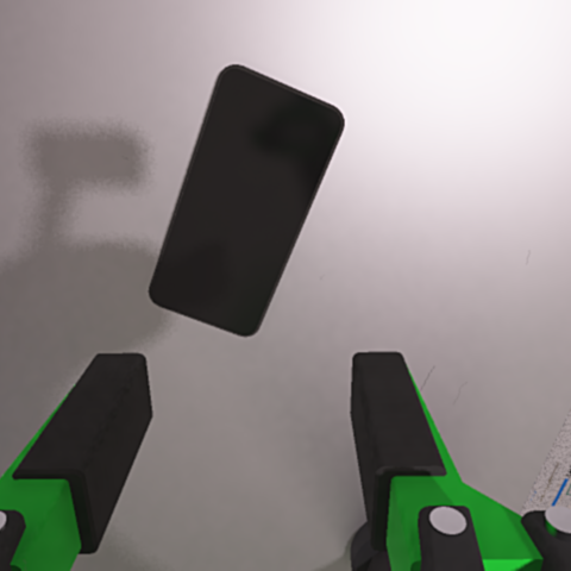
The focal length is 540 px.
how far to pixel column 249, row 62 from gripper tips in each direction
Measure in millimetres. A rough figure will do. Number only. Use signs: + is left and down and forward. +15, -68, +215
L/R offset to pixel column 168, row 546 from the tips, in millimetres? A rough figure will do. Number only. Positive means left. +91
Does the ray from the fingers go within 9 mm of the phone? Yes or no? no
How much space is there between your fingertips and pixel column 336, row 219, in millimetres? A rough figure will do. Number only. 217
